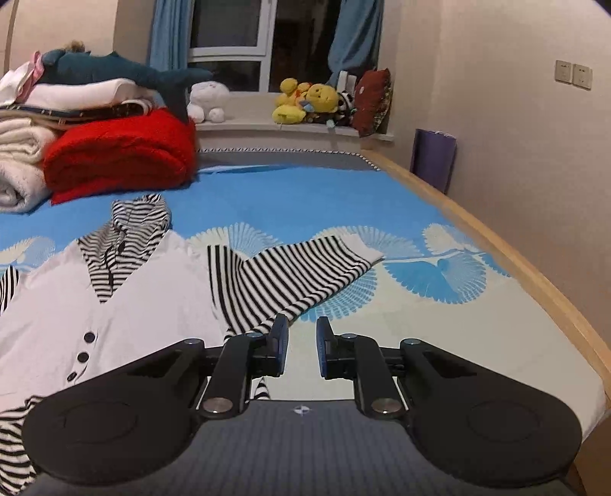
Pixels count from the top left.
### What's the distance from my viewpoint to pixel 469,47?
around 91.5 cm

### Quick one: the bed near 306,198 nearer the lens than the garment near 115,305? (yes/no)
no

### Range to pixel 332,81?
around 163.8 cm

### Camera-to-pixel 362,222 range?
around 74.9 cm

### depth of pixel 495,64
around 81.0 cm

### How far away does pixel 282,136 sit from the point where this was shot?
around 132.3 cm

